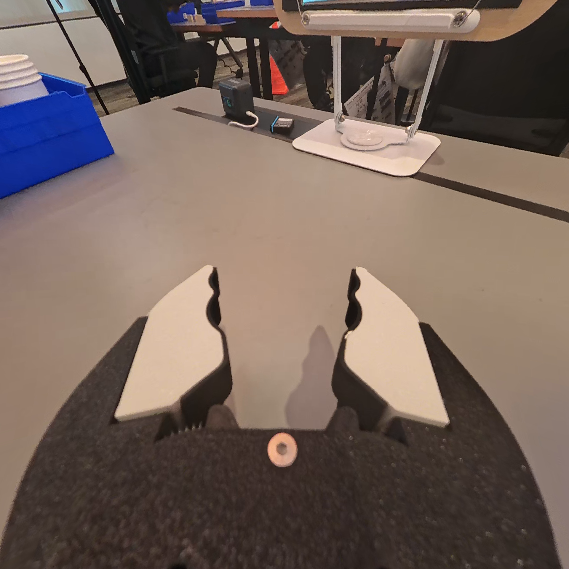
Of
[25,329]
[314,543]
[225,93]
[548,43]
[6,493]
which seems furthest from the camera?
[548,43]

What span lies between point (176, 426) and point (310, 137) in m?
0.508

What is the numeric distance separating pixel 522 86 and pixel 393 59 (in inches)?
29.89

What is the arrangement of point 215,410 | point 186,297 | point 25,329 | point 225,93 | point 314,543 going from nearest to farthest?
point 314,543 → point 215,410 → point 186,297 → point 25,329 → point 225,93

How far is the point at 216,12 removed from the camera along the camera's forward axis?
71.11 inches

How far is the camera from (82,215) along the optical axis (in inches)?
13.30

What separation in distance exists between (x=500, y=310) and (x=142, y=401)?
0.273 meters

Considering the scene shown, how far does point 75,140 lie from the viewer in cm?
40.5

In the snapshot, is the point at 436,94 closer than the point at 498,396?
No

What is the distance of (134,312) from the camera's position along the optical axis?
230mm

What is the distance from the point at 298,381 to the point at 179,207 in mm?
287

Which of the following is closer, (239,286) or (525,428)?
(525,428)

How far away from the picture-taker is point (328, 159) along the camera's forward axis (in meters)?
0.405

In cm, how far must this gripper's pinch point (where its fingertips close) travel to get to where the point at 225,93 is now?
57.5

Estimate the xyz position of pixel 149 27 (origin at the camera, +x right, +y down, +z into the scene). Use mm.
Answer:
(-945, -1800, 1671)

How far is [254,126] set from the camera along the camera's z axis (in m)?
0.510

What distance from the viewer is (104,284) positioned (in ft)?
0.834

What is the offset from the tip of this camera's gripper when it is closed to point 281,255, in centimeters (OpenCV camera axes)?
(-0.4, -2.3, 12.5)

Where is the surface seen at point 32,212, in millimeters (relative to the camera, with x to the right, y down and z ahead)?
(-366, -104, 347)

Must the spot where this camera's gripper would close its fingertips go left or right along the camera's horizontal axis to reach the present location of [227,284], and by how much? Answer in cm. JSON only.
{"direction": "left", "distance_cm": 5.9}

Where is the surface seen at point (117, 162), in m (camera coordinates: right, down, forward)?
(-0.304, -0.222, 0.435)

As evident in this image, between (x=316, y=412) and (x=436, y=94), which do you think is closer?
(x=316, y=412)

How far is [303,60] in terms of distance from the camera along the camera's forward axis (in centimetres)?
214.1

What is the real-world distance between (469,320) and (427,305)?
0.034 m

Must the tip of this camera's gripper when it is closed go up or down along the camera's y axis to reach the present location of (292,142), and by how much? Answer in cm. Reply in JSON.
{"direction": "up", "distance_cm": 26.3}

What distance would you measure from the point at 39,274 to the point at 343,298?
1.098ft

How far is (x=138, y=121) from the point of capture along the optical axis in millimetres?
564
